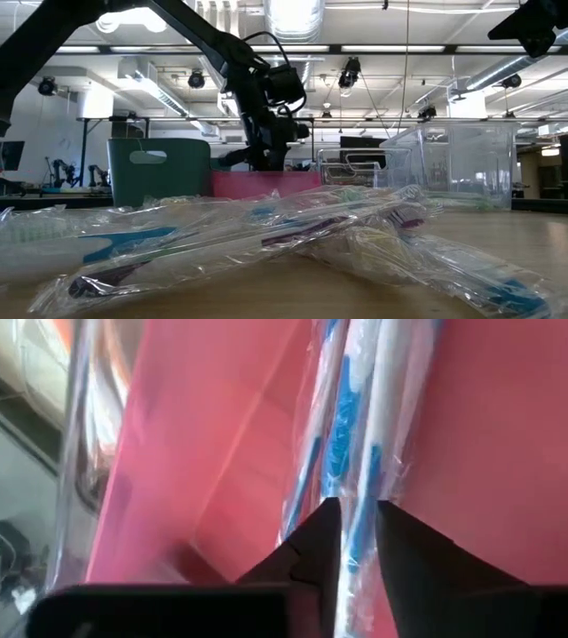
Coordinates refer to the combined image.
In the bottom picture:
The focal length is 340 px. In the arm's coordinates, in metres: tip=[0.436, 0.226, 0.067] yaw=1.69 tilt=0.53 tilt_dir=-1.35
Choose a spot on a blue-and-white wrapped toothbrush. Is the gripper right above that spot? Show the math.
Blue-and-white wrapped toothbrush: pixel (380, 419)
Going straight down, the gripper lands at: (384, 484)
Error right in the image ≈ -0.002 m
Error up in the image ≈ 0.025 m
Image right, in the arm's axes = (cos(yaw), sin(yaw)) = (cos(1.69), sin(1.69)) = (-0.119, 0.993)
Image up, in the arm's axes = (-sin(yaw), cos(yaw)) = (-0.993, -0.119)
Move = error right * image right + error up * image up = -0.002 * (-0.119, 0.993) + 0.025 * (-0.993, -0.119) = (-0.025, -0.005) m
Goal = tip + move = (0.436, 0.226) + (-0.025, -0.005) = (0.411, 0.221) m
Length of the move = sqrt((-0.025)^2 + (-0.005)^2) = 0.025 m
Lined up (within 0.02 m)? 0.025 >= 0.02, so no
